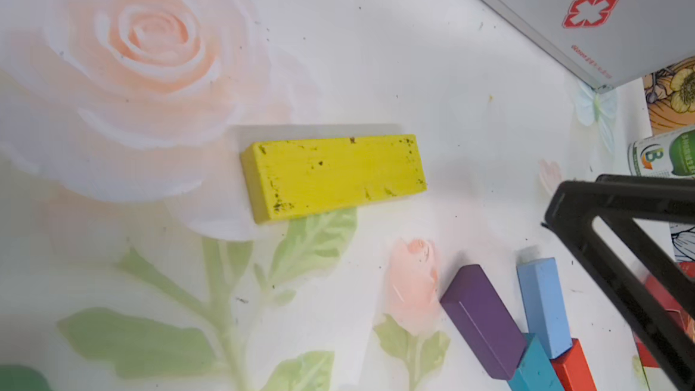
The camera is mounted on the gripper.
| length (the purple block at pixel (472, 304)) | 0.065 meters |
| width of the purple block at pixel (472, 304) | 0.031 meters |
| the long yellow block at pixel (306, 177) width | 0.029 meters |
